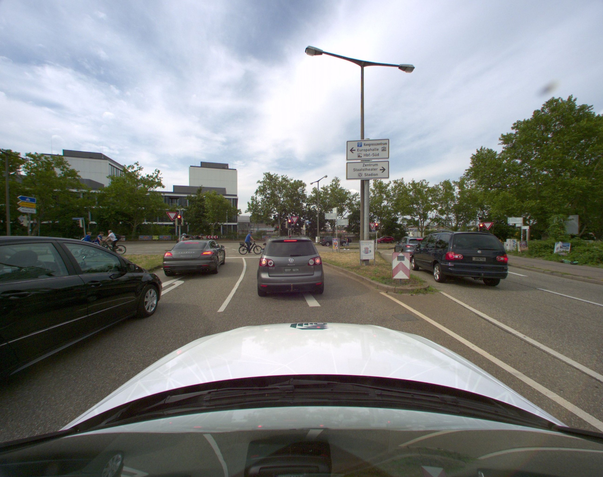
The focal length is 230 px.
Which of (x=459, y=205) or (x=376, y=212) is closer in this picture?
(x=376, y=212)

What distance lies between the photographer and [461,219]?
60.4 m

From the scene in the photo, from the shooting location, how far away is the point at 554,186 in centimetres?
3008

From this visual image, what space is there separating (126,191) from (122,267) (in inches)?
1575

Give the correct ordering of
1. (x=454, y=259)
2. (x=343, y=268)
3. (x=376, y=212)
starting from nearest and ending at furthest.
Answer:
(x=454, y=259)
(x=343, y=268)
(x=376, y=212)

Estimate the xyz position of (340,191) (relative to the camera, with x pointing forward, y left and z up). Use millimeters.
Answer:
(47423, -7304, 9434)

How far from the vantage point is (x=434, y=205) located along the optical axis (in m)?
50.7

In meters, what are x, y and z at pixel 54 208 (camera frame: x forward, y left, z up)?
(37.64, 41.89, 4.66)

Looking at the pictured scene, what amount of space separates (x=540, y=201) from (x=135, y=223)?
2343 inches

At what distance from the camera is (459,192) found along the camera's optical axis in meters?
57.0

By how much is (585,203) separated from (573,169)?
37.4 feet

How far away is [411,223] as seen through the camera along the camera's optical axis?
189 ft

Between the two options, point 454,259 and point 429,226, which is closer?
point 454,259

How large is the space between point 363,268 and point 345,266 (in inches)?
36.3

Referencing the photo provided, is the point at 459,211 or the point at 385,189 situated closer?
the point at 385,189

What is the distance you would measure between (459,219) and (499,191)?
26812 millimetres

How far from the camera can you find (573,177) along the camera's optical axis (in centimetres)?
2891

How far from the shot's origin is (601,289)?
7087 millimetres

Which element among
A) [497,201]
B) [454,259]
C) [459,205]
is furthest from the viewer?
[459,205]

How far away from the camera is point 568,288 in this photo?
7.05 m

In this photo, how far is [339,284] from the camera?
22.8ft

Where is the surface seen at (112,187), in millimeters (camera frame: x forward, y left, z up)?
(32718, 27993, 7118)

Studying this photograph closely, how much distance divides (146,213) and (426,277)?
43.0m
